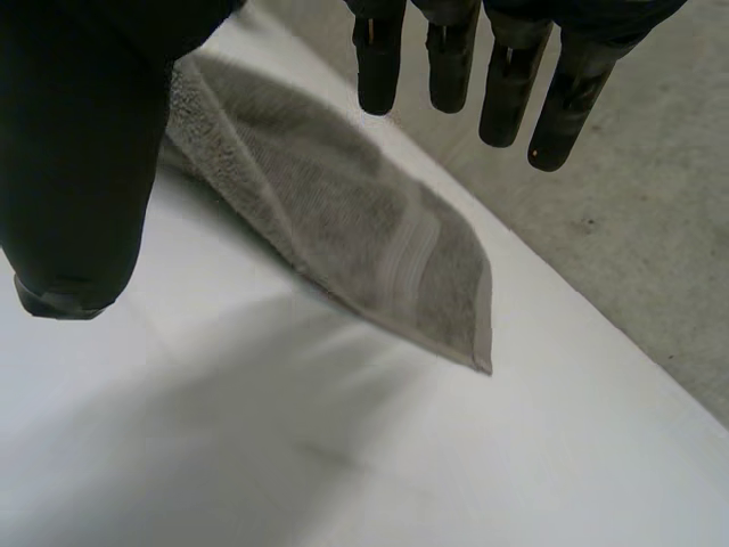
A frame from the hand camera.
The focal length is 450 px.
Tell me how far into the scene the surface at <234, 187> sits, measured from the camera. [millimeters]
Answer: 289
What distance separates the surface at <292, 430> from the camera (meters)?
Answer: 0.20
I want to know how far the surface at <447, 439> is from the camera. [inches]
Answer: 10
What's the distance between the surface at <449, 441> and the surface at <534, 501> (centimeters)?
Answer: 6
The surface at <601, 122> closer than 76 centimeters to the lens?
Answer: yes
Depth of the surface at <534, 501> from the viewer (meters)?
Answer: 0.25
